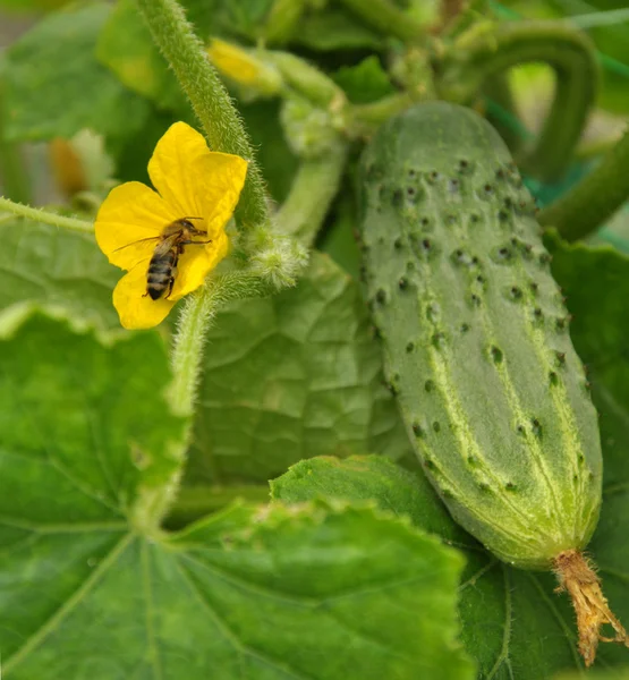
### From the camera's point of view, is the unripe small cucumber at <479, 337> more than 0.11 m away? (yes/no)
Yes.

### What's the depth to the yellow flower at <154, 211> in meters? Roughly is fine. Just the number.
0.22

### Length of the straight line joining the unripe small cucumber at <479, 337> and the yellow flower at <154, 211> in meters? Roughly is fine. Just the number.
0.06

